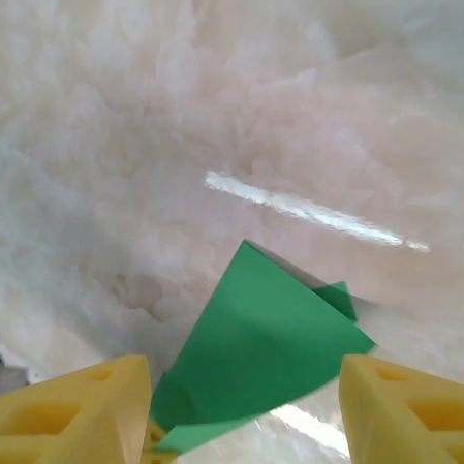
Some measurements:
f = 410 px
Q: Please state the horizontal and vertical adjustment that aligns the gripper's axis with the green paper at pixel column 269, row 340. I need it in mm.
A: 14 right; 85 down
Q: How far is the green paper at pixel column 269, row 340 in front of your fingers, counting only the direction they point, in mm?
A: 104
